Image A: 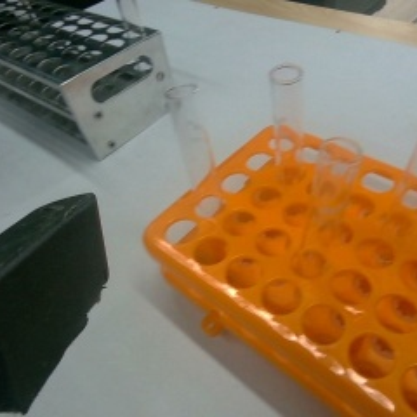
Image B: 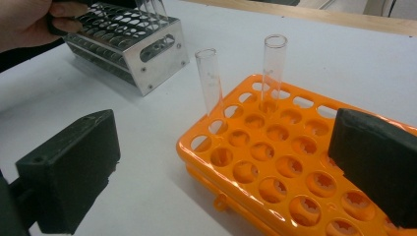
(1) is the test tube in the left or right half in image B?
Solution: right
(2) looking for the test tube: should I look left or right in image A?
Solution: right
